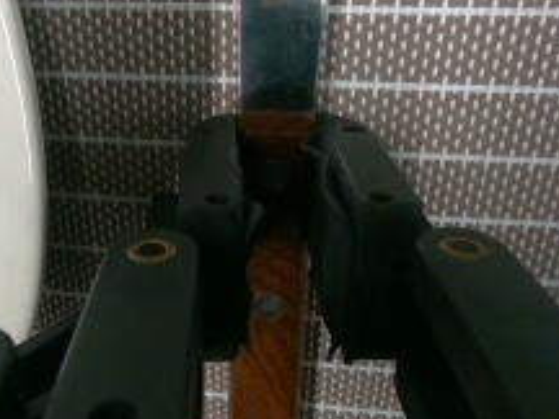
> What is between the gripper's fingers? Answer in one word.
Knife
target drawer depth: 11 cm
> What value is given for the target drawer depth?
The target drawer depth is 11 cm.
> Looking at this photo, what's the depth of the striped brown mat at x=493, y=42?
3.7 in.
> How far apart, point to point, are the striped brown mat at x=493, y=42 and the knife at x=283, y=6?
1.4 in.
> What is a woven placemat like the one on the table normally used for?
Protecting a table during meals.
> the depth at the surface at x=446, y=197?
4.3 in.
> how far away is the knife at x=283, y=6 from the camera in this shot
3.6 in.
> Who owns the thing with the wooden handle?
Can't tell from the photo.
